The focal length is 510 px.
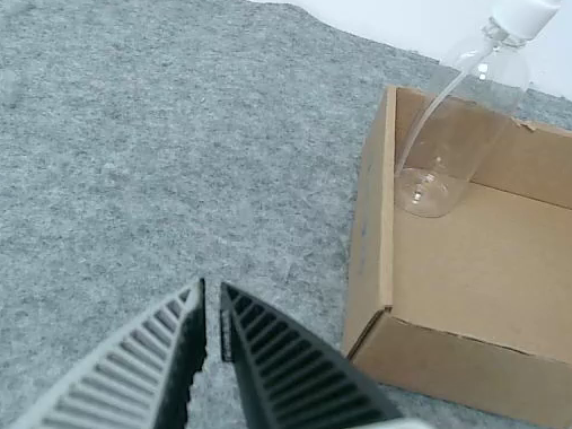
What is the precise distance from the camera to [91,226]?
260mm

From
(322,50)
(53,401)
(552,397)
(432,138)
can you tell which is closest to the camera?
(53,401)

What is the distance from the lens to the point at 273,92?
0.379 m

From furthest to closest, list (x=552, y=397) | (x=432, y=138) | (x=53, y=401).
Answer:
(x=432, y=138), (x=552, y=397), (x=53, y=401)

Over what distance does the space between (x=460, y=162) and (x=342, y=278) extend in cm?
9.9

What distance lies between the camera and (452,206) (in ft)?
1.043

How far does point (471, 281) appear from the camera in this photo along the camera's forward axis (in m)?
0.295

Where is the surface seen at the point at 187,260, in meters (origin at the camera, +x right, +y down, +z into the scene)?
(-0.051, 0.024, 0.262)

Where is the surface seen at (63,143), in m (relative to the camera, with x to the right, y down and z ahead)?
(-0.131, -0.042, 0.297)

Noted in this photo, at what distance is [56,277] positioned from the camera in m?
0.236

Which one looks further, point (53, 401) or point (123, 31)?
point (123, 31)

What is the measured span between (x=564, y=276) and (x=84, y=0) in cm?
40.6

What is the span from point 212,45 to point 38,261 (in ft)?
0.783

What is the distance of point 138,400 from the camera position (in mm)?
88

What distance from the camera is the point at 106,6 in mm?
415

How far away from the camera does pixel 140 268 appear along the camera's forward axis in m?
0.250

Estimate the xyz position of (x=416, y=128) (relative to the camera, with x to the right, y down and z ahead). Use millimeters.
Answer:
(77, -51, 304)

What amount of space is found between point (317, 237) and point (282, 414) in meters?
0.206

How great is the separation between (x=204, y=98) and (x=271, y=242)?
5.25 inches

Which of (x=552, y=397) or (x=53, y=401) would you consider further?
(x=552, y=397)

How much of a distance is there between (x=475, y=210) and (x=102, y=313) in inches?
9.28

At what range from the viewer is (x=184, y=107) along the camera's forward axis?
34.7 cm
